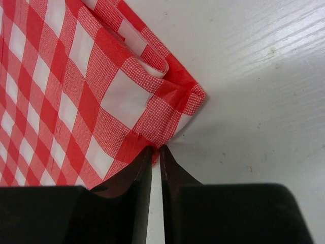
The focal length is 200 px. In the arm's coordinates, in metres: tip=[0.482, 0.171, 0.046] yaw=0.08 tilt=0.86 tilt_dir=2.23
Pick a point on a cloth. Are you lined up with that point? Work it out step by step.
Cloth: pixel (60, 102)
Spot straight below the gripper: (163, 146)
Gap right in the image ≈ -0.111 m
Gap up in the image ≈ 0.031 m
Image right, in the arm's axes = (cos(yaw), sin(yaw)) = (cos(0.08), sin(0.08)) = (0.997, 0.080)
Image up, in the arm's axes = (-sin(yaw), cos(yaw)) = (-0.080, 0.997)
Move = gap right · image right + gap up · image up = -0.111 · (0.997, 0.080) + 0.031 · (-0.080, 0.997) = (-0.113, 0.022) m
Goal = tip + move = (0.482, 0.171) + (-0.113, 0.022) = (0.369, 0.193) m
Distance to move = √((-0.113)² + 0.022²) = 0.115 m
Lined up (within 0.02 m)? 0.115 ≥ 0.02, so no
